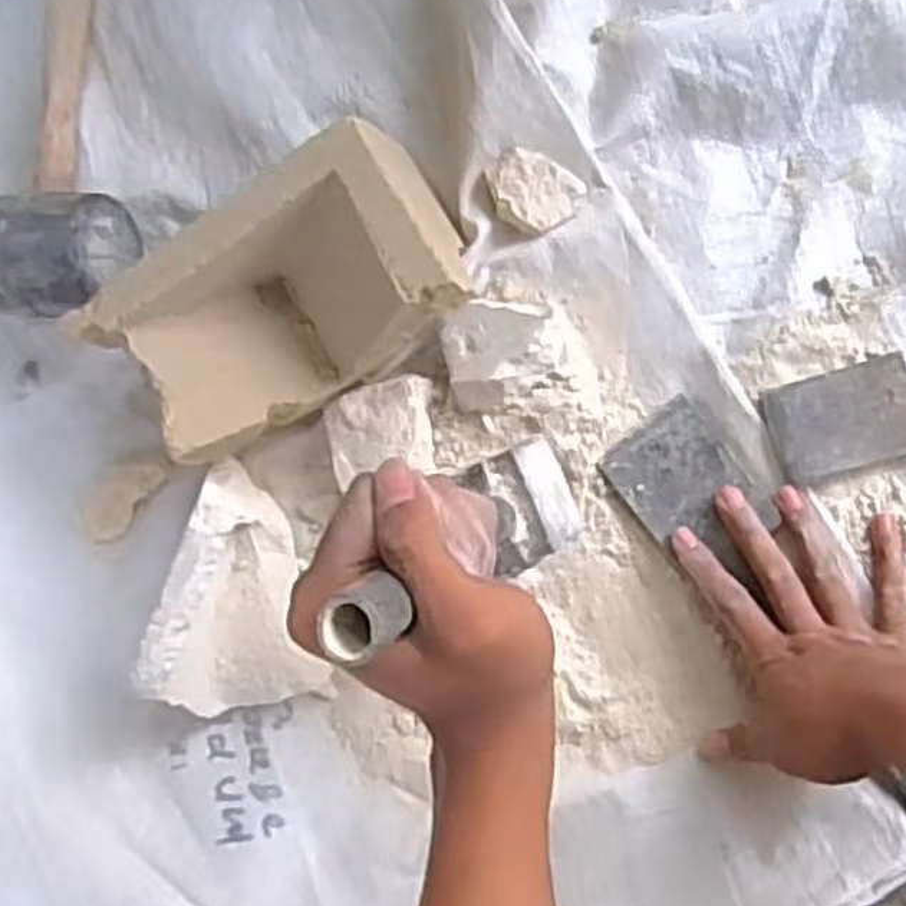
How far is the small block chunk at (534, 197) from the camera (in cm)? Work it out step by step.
Edge pixels: (490, 162), (576, 217)
True size ≈ 5.8 cm
Size in the image = √((576 − 490)² + (217 − 162)²) = 102 px
Focal length ≈ 1060 px
Depth = focal length × true size / size in the image = 1060 × 5.8 / 102 = 60.3 cm
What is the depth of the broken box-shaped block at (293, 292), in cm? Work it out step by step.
Edge pixels: (161, 431), (454, 225)
True size ≈ 19.8 cm
Size in the image = √((454 − 161)² + (431 − 225)²) = 358 px
Depth = focal length × true size / size in the image = 1060 × 19.8 / 358 = 58.6 cm
